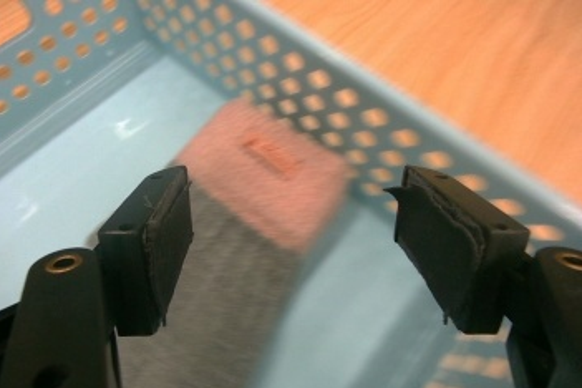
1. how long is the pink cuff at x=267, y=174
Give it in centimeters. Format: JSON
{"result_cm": 7.2}
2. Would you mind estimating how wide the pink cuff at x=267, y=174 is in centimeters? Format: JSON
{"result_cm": 4.9}
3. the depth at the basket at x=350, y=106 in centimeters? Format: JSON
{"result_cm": 16.6}
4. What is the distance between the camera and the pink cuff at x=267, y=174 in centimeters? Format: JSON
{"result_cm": 16.4}
